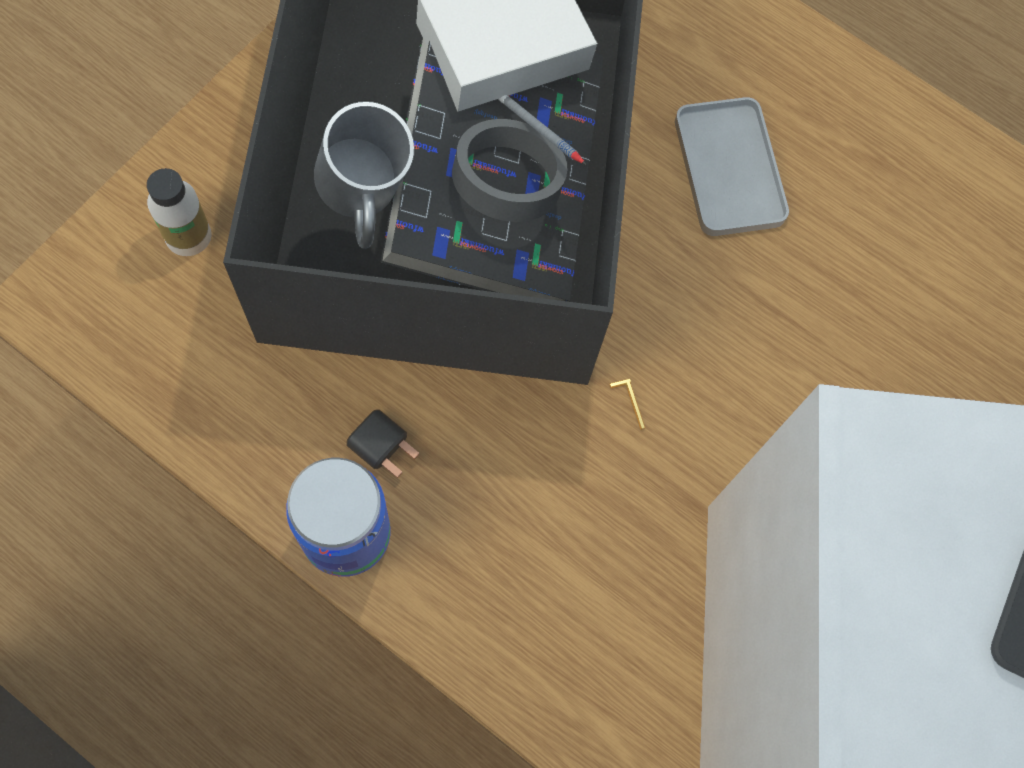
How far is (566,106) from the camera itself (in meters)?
1.057

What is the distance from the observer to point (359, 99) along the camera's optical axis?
1.149 m

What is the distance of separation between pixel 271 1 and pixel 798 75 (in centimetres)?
105.6

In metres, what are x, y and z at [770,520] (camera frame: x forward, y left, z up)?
(0.815, -0.177, -0.094)

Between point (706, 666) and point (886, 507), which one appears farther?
point (706, 666)

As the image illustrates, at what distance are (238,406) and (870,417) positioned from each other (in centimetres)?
56.1

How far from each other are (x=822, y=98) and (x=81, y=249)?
0.727 metres

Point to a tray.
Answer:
(731, 166)

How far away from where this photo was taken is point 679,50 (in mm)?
1190

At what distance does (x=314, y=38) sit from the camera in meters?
1.130

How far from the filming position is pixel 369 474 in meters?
0.912

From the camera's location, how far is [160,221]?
1027mm

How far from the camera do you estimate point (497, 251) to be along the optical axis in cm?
100.4

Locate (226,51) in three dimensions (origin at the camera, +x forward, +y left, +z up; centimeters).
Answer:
(189.7, 45.7, 53.2)

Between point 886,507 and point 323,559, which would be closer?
point 886,507

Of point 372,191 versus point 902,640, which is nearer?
point 902,640

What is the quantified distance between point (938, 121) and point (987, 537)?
608 millimetres

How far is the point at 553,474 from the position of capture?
1.039 meters
